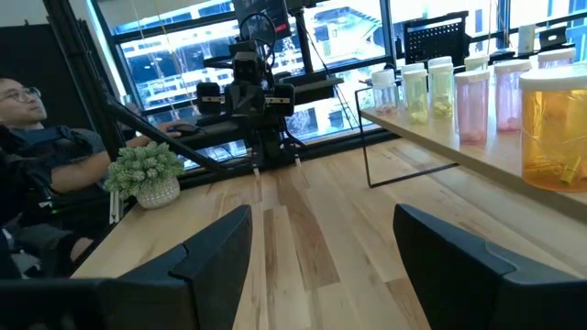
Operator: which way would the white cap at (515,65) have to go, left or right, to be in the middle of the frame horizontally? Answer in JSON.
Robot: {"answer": "left"}
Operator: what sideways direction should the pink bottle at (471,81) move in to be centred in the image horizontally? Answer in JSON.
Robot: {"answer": "left"}
